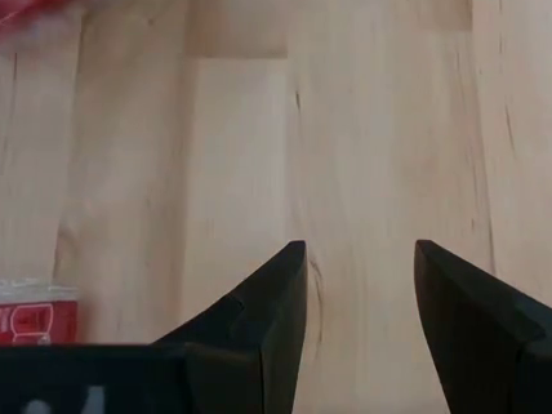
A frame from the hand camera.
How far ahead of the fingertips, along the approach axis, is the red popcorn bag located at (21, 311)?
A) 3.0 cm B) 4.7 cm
A)
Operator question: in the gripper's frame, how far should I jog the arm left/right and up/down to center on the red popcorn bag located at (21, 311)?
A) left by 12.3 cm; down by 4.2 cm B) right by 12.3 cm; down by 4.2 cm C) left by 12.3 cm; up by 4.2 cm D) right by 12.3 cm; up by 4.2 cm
A)
